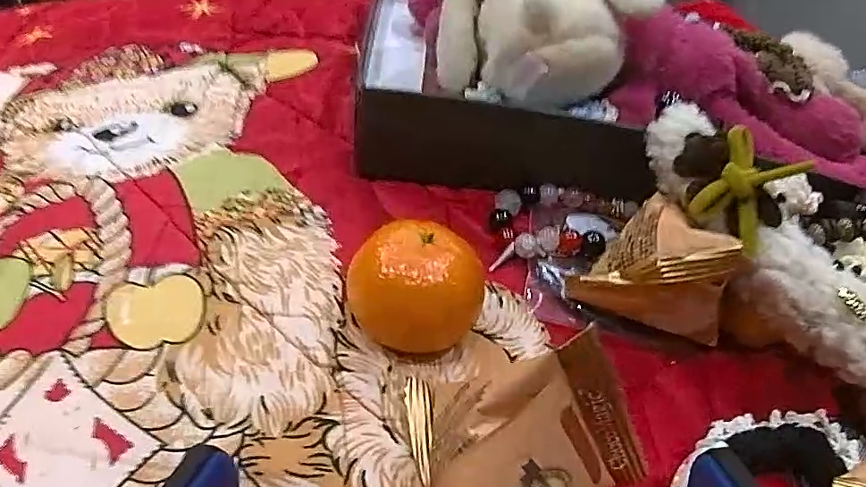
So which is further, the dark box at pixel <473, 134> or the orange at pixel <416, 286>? the dark box
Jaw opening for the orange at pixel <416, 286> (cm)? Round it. 4 cm
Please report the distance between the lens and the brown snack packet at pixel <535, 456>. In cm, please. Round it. 11 cm
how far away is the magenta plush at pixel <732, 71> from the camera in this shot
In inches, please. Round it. 9 in
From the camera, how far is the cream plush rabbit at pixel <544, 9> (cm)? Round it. 19 cm
